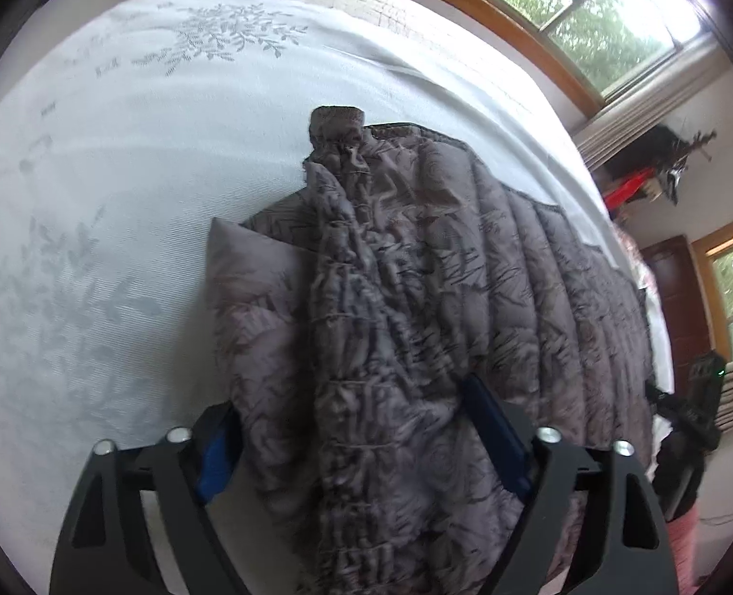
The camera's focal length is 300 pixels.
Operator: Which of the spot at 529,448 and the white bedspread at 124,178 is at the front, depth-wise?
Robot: the spot at 529,448
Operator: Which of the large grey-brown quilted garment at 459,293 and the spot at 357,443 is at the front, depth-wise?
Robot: the spot at 357,443
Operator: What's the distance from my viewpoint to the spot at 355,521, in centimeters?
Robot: about 7.3 centimeters
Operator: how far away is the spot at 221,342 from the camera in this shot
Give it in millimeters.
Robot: about 87 millimeters
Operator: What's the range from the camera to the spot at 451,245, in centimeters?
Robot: about 12.1 centimeters
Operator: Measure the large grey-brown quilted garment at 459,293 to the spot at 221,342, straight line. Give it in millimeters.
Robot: about 91 millimeters
